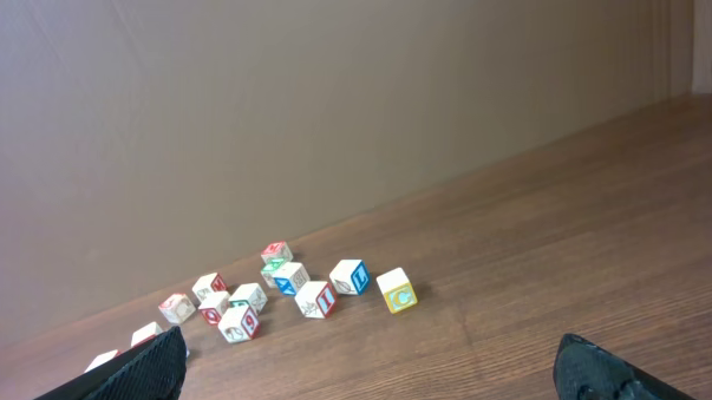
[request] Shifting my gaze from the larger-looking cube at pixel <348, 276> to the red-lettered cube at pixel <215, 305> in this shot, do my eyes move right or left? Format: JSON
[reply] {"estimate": "left"}
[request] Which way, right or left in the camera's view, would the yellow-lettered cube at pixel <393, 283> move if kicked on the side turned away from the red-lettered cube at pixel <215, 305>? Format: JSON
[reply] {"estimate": "left"}
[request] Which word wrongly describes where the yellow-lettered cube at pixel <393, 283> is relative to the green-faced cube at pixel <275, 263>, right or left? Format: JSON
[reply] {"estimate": "left"}
